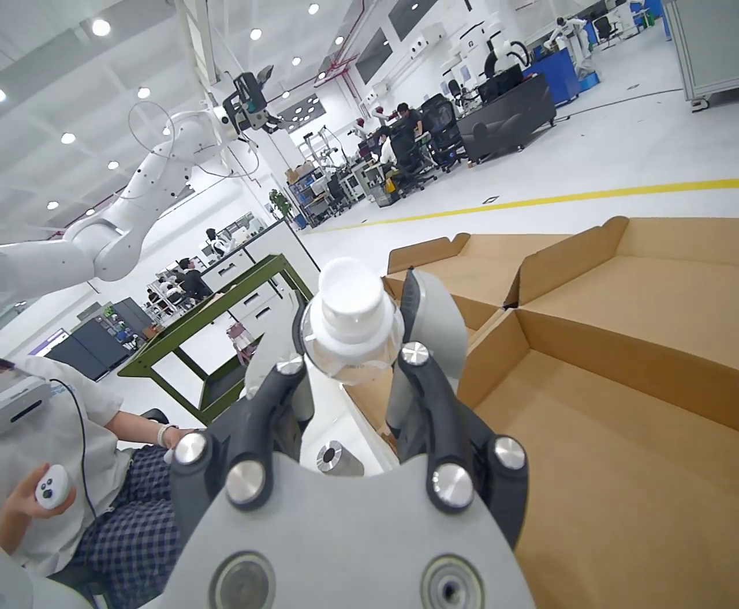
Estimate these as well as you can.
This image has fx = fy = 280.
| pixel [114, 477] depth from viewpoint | 62.3 cm. |
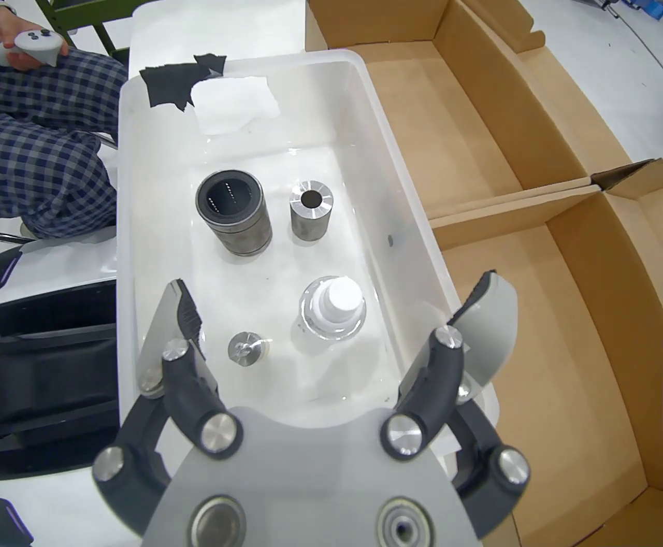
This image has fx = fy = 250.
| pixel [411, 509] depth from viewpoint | 4.5 cm. |
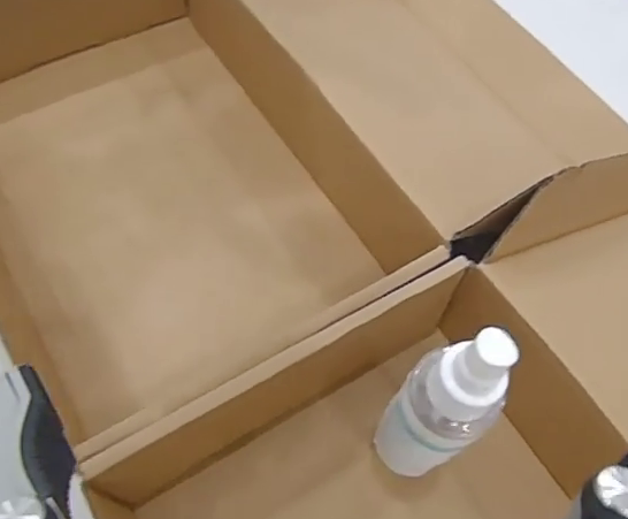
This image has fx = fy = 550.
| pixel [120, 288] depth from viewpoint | 34.2 cm. |
